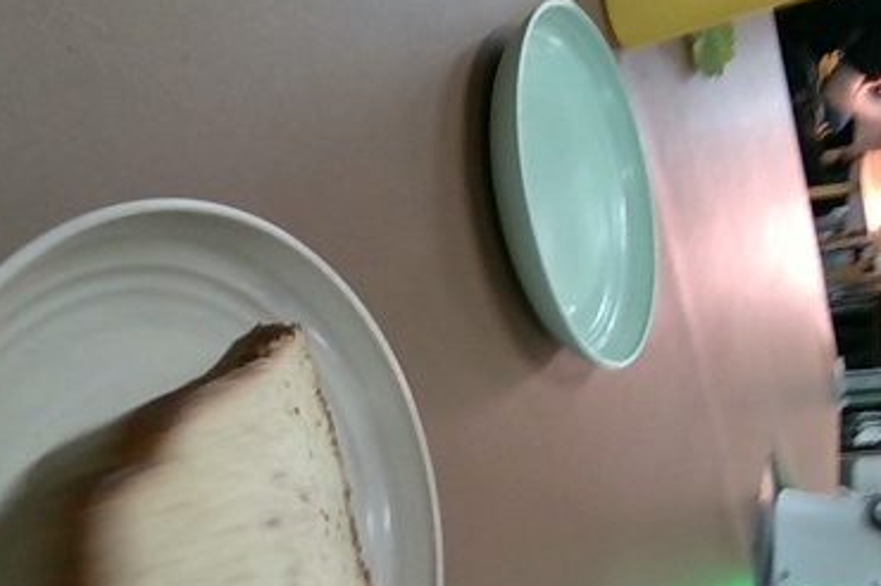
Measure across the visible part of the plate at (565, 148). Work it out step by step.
Actual span ≈ 19.3 cm
Edge pixels: (536, 11), (607, 364)
Span in pixels = √((607 − 536)² + (364 − 11)²) = 360 px
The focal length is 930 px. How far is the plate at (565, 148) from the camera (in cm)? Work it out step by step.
Distance from the camera = focal length × actual span / span in pixels = 930 × 19.3 / 360 = 49.9 cm
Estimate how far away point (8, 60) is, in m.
0.228
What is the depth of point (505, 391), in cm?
44.8
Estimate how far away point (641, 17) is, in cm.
63.2
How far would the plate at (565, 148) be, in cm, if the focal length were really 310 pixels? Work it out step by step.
Distance from the camera = focal length × actual span / span in pixels = 310 × 19.3 / 360 = 16.6 cm
